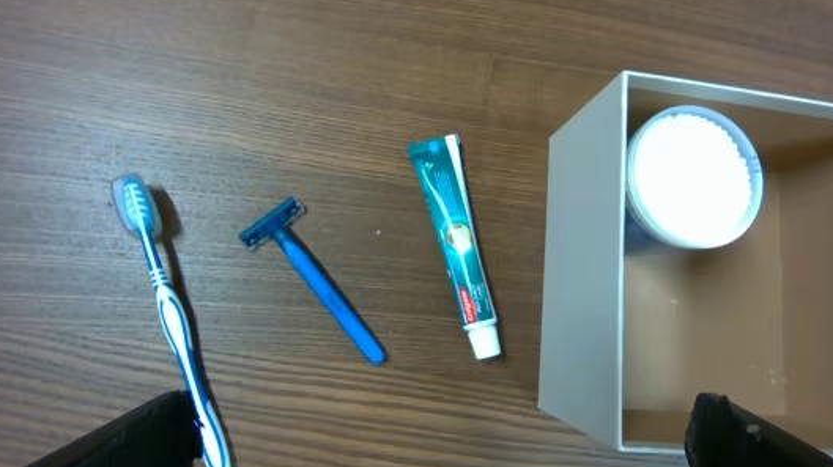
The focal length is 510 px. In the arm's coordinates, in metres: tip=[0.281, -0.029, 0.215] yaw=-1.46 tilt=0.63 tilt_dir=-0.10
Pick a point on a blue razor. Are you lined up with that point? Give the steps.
Blue razor: pixel (310, 277)
Where the gripper would land if lowered vertically: (385, 349)
Gap right in the picture ≈ -0.045 m
Gap up in the picture ≈ 0.043 m
Picture right, in the arm's axes = (cos(yaw), sin(yaw)) = (cos(-1.46), sin(-1.46)) = (0.111, -0.994)
Picture up, in the arm's axes = (-sin(yaw), cos(yaw)) = (0.994, 0.111)
Move = gap right × picture right + gap up × picture up = -0.045 × (0.111, -0.994) + 0.043 × (0.994, 0.111) = (0.038, 0.050) m
Target = tip + move = (0.281, -0.029) + (0.038, 0.050) = (0.319, 0.021) m
Length of the move = √(0.038² + 0.050²) = 0.063 m
Lined up (within 0.02 m)? 0.063 ≥ 0.02, so no
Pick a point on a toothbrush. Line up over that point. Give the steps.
Toothbrush: pixel (169, 323)
Where the gripper would land if lowered vertically: (385, 349)
Gap right in the picture ≈ -0.124 m
Gap up in the picture ≈ 0.016 m
Picture right, in the arm's axes = (cos(yaw), sin(yaw)) = (cos(-1.46), sin(-1.46)) = (0.111, -0.994)
Picture up, in the arm's axes = (-sin(yaw), cos(yaw)) = (0.994, 0.111)
Move = gap right × picture right + gap up × picture up = -0.124 × (0.111, -0.994) + 0.016 × (0.994, 0.111) = (0.002, 0.125) m
Target = tip + move = (0.281, -0.029) + (0.002, 0.125) = (0.283, 0.096) m
Length of the move = √(0.002² + 0.125²) = 0.125 m
Lined up before the move (within 0.02 m)? 0.125 ≥ 0.02, so no
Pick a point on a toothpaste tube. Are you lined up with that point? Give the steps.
Toothpaste tube: pixel (457, 246)
Where the gripper would land if lowered vertically: (385, 349)
Gap right in the picture ≈ 0.041 m
Gap up in the picture ≈ 0.064 m
Picture right, in the arm's axes = (cos(yaw), sin(yaw)) = (cos(-1.46), sin(-1.46)) = (0.111, -0.994)
Picture up, in the arm's axes = (-sin(yaw), cos(yaw)) = (0.994, 0.111)
Move = gap right × picture right + gap up × picture up = 0.041 × (0.111, -0.994) + 0.064 × (0.994, 0.111) = (0.068, -0.034) m
Target = tip + move = (0.281, -0.029) + (0.068, -0.034) = (0.349, -0.063) m
Length of the move = √(0.068² + (-0.034)²) = 0.076 m
Lined up (within 0.02 m)? 0.076 ≥ 0.02, so no
